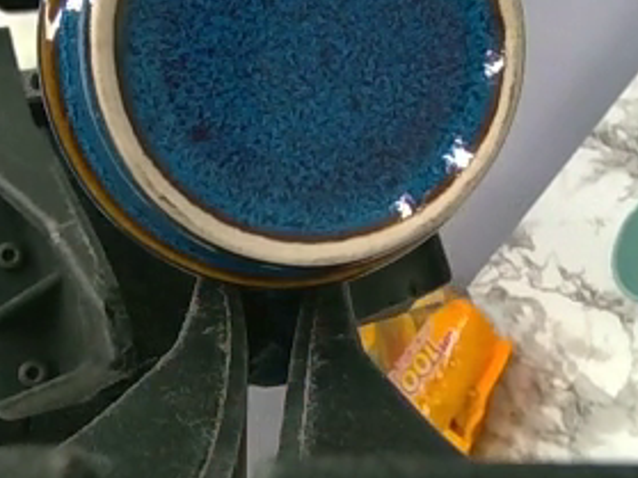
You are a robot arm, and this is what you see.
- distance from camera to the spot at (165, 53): 9.5 centimetres
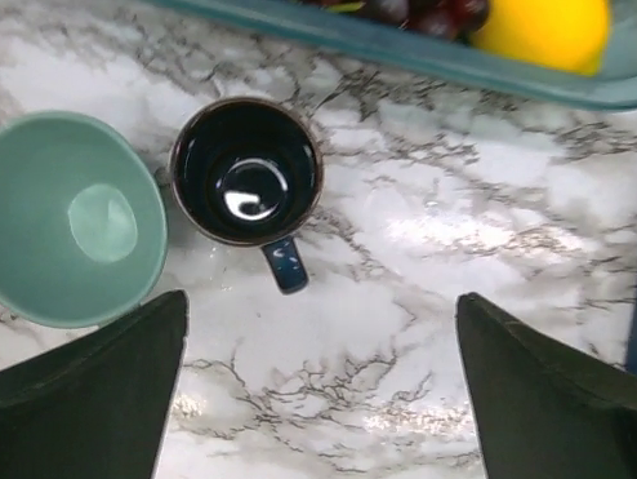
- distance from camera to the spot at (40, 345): 28.0 centimetres
